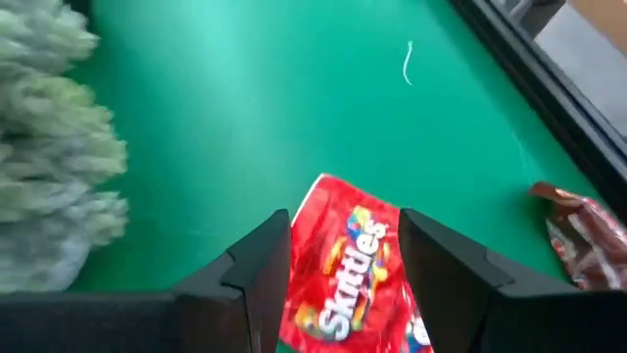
Operator: How far is it, along the gripper's heading, from the fingertips to the glossy red crinkled candy packet at <358, 270>, in millimeters? Number only.
Robot: 29
Operator: How far left or right should I steer the arm to line up with the glossy red crinkled candy packet at <358, 270>, in millimeters? Number only. Positive means right.
Robot: +11
Operator: In the tool frame, what's the up-or-down component of the offset to the glossy red crinkled candy packet at <358, 270> from the tool axis, in millimeters? Number only. Count down as positive.
Robot: +39
